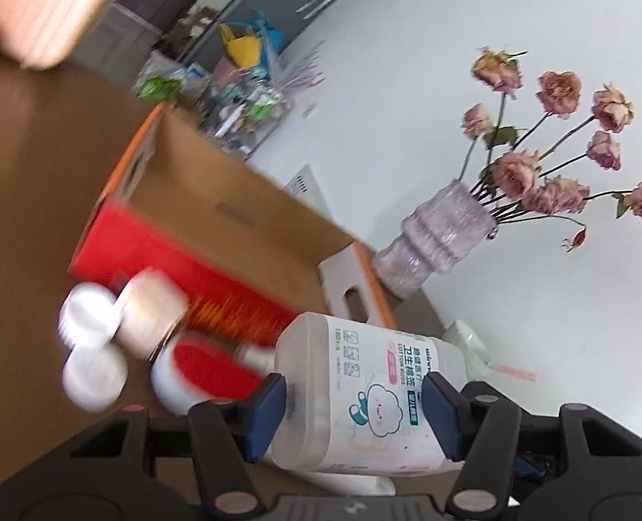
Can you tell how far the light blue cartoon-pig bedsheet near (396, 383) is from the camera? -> The camera can't see the light blue cartoon-pig bedsheet from here.
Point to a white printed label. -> (376, 389)
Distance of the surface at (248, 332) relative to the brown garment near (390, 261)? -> This photo doesn't show any brown garment.
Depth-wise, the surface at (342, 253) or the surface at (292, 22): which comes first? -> The surface at (342, 253), it seems.
